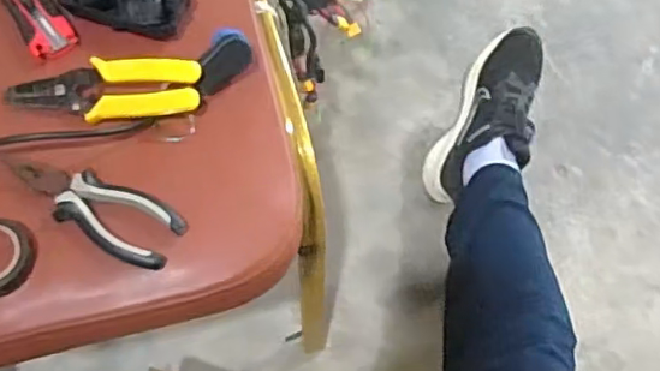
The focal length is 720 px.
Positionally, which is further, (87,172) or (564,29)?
(564,29)

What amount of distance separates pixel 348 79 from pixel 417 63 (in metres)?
0.115

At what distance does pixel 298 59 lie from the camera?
0.823 m

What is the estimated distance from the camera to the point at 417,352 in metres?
0.956

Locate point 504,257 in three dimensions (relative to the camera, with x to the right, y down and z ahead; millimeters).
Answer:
(196, 81, 817)

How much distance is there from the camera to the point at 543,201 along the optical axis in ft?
3.385

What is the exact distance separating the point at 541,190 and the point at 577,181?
56 millimetres

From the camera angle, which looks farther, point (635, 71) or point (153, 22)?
point (635, 71)

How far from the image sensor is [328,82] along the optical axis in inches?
43.67

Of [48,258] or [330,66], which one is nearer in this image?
[48,258]

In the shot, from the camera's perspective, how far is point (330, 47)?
1.134 metres

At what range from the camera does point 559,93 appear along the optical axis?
1.105m

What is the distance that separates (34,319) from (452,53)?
83.3 cm

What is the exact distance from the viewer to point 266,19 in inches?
27.46

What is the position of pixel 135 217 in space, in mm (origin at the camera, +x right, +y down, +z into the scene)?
(-148, 25, 542)

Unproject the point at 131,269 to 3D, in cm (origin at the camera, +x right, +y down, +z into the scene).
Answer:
(-14.6, 6.2, 52.4)

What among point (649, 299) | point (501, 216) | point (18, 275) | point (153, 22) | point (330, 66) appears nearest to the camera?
point (18, 275)

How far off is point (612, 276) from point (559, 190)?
13.8 centimetres

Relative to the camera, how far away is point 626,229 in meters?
1.026

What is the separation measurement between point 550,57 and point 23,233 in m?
0.870

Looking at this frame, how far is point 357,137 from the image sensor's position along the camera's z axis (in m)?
1.101

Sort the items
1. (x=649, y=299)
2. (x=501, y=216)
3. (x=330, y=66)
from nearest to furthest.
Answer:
(x=501, y=216) < (x=649, y=299) < (x=330, y=66)

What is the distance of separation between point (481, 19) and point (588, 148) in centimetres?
28.0
